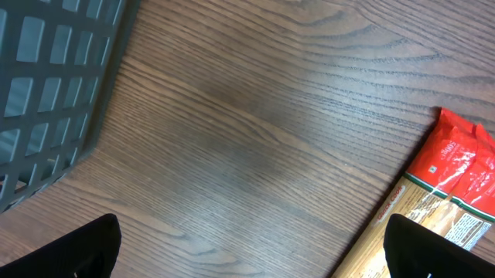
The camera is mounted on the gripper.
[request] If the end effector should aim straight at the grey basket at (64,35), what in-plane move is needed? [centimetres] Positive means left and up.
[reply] +12.1, +6.2
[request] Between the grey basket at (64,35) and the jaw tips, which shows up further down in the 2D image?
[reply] the jaw tips
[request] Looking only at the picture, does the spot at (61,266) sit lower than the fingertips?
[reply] yes
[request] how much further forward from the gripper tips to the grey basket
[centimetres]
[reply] 10.7
